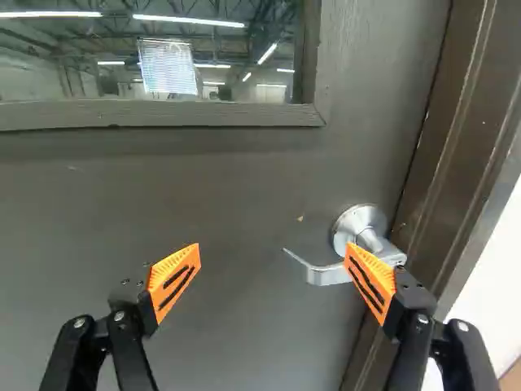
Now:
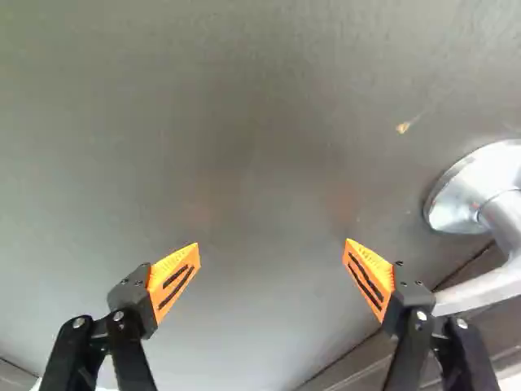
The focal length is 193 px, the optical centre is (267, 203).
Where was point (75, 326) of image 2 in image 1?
on the gripper
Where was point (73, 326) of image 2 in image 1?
on the gripper
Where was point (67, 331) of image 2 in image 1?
on the gripper
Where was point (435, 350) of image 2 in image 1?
on the gripper
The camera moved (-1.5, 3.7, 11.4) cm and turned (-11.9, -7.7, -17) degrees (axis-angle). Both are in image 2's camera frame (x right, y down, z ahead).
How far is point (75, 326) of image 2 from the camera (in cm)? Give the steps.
Same point in image 1: it moves with the camera, so can't triangulate
Depth ≈ 9.6 cm
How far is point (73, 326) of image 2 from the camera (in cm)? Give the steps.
Same point in image 1: it moves with the camera, so can't triangulate
Depth ≈ 9.6 cm
